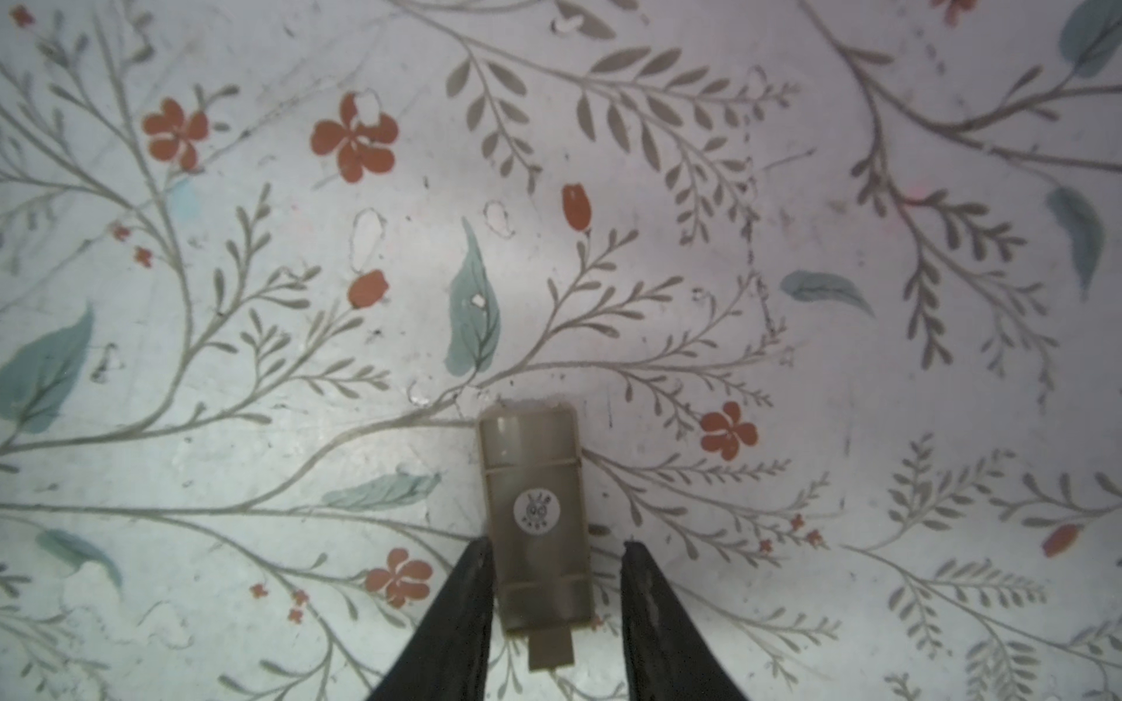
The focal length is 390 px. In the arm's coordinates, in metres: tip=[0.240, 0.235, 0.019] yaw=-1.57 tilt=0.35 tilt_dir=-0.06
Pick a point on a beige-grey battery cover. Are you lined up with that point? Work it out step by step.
Beige-grey battery cover: at (538, 516)
Where the gripper would land: (552, 558)
Gap right in the image ≈ -0.003 m
Gap up in the image ≈ 0.010 m
Image right, in the arm's axes = (cos(yaw), sin(yaw)) = (cos(-1.57), sin(-1.57)) = (0.001, -1.000)
Image up, in the arm's axes = (-sin(yaw), cos(yaw)) = (1.000, 0.001)
Move = gap right × image right + gap up × image up = -0.003 × (0.001, -1.000) + 0.010 × (1.000, 0.001) = (0.010, 0.003) m
Goal = tip + move = (0.240, 0.235) + (0.010, 0.003) = (0.250, 0.238) m
Length of the move = √(0.010² + 0.003²) = 0.010 m
Lined up (within 0.02 m)? 0.010 < 0.02, so yes
